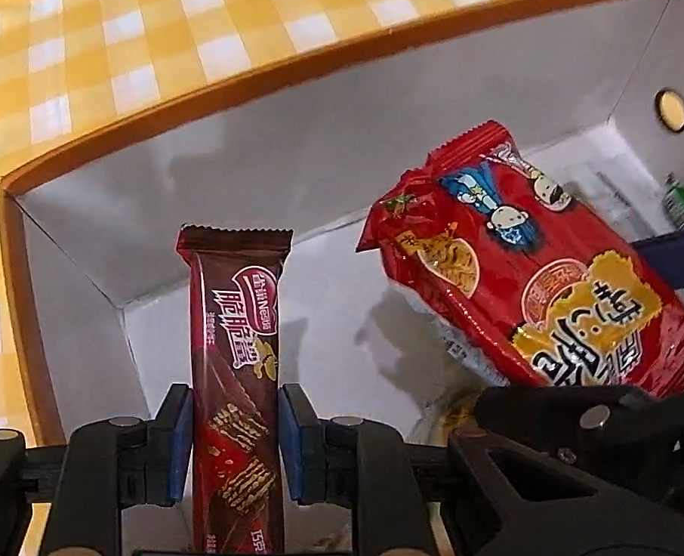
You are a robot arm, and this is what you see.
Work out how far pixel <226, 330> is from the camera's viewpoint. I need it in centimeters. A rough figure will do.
about 15 cm

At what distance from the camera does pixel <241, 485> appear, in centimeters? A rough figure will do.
about 14 cm

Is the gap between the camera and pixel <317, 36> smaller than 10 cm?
no

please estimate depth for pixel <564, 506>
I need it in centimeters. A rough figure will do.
about 7 cm

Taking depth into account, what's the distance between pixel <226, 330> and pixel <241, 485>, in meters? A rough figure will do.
about 0.04 m

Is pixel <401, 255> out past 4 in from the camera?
yes

